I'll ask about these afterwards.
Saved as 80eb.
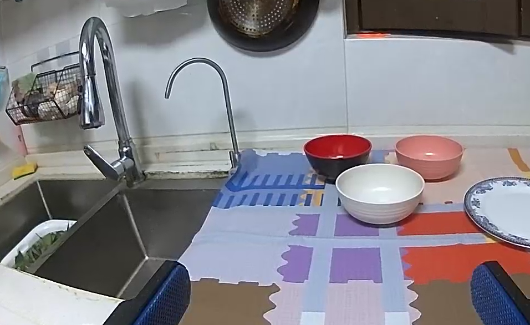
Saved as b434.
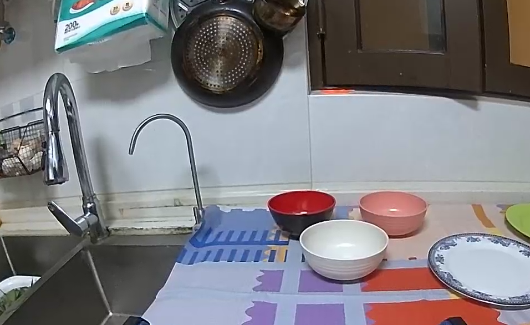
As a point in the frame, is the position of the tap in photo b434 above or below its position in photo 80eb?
below
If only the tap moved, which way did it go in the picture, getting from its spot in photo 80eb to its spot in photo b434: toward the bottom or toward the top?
toward the bottom
